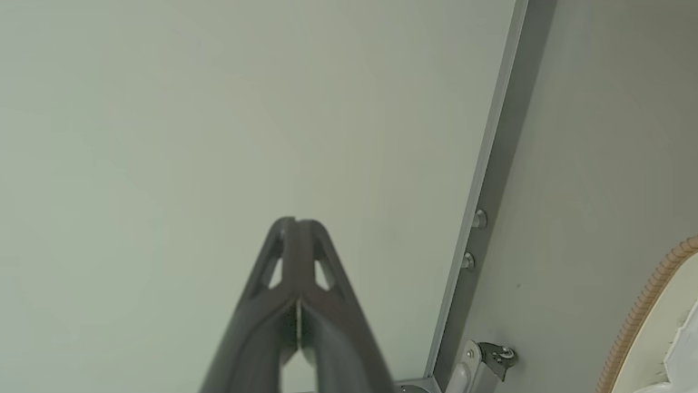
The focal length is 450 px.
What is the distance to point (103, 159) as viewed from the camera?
628 mm

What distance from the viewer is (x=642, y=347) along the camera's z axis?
41.8cm

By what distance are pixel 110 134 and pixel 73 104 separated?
6.3cm

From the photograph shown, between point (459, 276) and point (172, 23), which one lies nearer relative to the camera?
point (172, 23)

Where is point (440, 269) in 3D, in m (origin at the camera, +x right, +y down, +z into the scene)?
(0.173, 0.139, 0.871)

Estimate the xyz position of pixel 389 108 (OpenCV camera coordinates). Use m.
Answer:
(0.061, -0.136, 0.711)

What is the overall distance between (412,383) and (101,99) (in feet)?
2.808

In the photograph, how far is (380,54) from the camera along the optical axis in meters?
0.672

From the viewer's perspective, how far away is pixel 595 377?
0.674 metres

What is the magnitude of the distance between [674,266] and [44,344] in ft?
2.972

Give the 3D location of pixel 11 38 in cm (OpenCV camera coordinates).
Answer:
(-44.4, -21.2, 53.6)

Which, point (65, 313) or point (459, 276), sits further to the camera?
point (459, 276)

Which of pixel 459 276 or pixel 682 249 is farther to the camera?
pixel 459 276

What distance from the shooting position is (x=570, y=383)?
722 mm

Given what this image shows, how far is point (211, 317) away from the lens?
30.75 inches

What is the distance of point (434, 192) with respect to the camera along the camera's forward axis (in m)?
0.793

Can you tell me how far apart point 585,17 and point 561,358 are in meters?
0.528

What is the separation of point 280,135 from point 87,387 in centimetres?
62.2

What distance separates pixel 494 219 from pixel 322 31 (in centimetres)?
51.5

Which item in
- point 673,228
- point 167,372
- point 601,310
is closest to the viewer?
point 673,228

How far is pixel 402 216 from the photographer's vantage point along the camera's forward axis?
2.632ft

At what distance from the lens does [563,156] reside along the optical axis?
760 mm

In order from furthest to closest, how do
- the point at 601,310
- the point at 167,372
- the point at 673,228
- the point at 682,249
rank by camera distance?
the point at 167,372 → the point at 601,310 → the point at 673,228 → the point at 682,249
